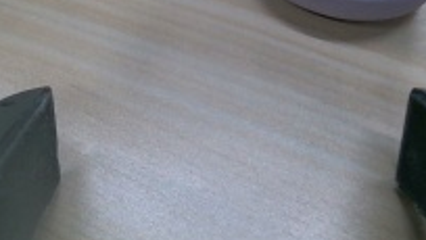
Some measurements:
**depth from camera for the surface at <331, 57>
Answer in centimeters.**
12.2 cm.

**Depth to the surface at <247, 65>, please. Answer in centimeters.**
12.0 cm.

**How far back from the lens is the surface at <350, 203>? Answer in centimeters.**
10.6 cm.

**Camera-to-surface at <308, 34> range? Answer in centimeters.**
12.5 cm.

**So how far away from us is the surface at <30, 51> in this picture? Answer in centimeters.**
11.9 cm.

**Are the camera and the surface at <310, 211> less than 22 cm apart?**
Yes.

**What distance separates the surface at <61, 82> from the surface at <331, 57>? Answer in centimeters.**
7.1 cm.

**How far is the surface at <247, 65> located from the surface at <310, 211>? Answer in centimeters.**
4.0 cm.

